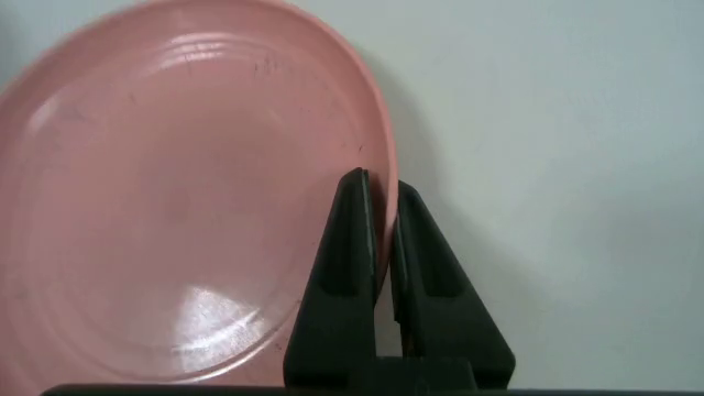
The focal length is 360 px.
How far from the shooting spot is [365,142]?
130 millimetres

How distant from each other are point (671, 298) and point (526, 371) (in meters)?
0.061

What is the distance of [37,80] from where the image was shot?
0.506ft

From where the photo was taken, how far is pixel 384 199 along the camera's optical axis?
0.110 m

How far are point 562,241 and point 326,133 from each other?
0.333ft

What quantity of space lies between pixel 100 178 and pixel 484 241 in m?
0.161

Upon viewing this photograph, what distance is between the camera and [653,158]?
147 millimetres

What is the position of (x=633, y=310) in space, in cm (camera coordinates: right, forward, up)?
(10.4, 13.0, -4.2)

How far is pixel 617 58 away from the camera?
0.164 metres

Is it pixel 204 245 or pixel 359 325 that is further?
pixel 204 245

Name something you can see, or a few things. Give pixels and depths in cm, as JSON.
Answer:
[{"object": "plate", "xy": [187, 209], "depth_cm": 14.4}]

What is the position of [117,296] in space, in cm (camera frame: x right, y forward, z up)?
(-8.7, 13.5, -3.8)

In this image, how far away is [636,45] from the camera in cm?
16.6

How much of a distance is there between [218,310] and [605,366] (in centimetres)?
13.8

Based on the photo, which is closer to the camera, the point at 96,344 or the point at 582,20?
the point at 96,344

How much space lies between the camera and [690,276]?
13.2cm

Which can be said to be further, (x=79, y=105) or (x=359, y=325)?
(x=79, y=105)

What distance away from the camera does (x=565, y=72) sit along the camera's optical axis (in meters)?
0.164
